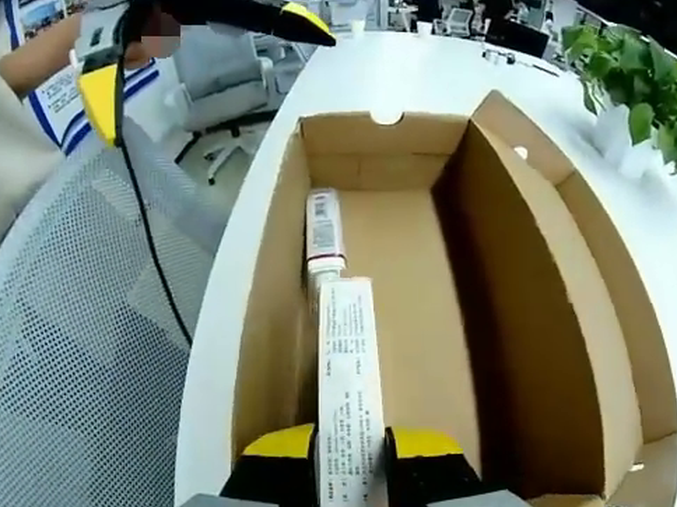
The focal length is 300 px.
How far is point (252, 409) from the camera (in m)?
0.117
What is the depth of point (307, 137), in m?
0.229
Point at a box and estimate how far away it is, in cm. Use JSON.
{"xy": [523, 344], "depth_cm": 15.5}
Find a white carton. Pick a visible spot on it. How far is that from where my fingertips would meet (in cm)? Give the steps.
Where the fingertips would meet: at (377, 417), depth ≈ 12.8 cm
White carton: at (353, 488), depth ≈ 9.6 cm
Ahead = object depth - fingertip depth = 9.6 - 12.8 = -3.2 cm
Right of the fingertips ≈ -1.1 cm
Down from the fingertips ≈ 1.8 cm
Total distance = √(ahead² + right² + down²) = √((-3.2)² + (-1.1)² + 1.8²) = 3.8 cm
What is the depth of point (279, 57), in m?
1.658
